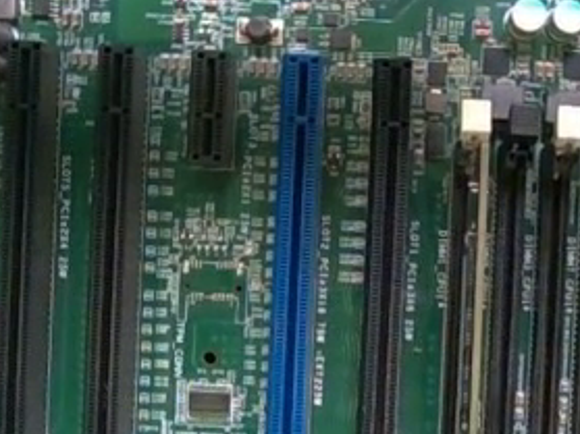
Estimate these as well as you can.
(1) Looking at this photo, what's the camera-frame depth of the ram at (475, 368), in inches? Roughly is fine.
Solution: 7 inches.
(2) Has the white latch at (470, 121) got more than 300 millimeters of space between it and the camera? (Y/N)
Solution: N.
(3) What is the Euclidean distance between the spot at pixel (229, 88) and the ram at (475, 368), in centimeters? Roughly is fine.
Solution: 9 centimeters.
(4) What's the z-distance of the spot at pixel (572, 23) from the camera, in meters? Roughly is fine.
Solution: 0.18 meters.
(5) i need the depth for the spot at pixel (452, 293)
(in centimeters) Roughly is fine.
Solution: 19 centimeters.
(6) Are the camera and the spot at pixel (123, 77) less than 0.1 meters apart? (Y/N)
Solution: N.
